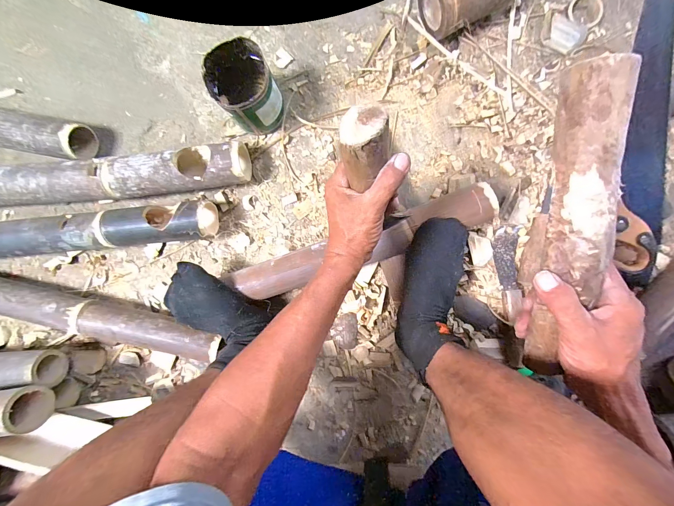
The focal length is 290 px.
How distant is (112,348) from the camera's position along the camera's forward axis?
58.4 cm

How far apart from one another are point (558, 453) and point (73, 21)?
0.957 meters

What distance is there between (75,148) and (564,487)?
0.789m

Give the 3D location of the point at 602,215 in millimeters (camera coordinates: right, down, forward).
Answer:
(221, -31, 246)

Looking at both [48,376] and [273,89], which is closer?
[273,89]

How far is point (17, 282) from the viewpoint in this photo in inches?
22.80

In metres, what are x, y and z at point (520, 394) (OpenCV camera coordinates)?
(0.149, 0.114, 0.239)

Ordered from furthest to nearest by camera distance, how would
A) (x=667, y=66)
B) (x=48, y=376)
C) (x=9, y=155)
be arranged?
(x=9, y=155) > (x=48, y=376) > (x=667, y=66)

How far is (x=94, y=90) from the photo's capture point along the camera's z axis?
1.876 feet

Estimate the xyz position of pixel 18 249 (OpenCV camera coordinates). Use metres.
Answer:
(-0.566, -0.007, 0.524)

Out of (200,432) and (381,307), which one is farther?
(381,307)

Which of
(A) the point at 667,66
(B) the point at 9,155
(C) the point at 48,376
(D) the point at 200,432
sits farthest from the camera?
(B) the point at 9,155

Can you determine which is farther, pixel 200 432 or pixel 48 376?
pixel 48 376

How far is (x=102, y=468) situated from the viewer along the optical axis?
0.270m

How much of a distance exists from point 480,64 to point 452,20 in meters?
0.093

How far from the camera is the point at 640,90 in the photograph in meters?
0.454

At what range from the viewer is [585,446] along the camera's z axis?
17.7 cm

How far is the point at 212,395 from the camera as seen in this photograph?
10.28 inches

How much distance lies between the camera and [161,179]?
49.9cm

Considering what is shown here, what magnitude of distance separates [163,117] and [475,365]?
25.85 inches

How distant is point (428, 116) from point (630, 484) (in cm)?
52.3

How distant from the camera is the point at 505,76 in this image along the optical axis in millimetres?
510

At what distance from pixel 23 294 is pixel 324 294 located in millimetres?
619
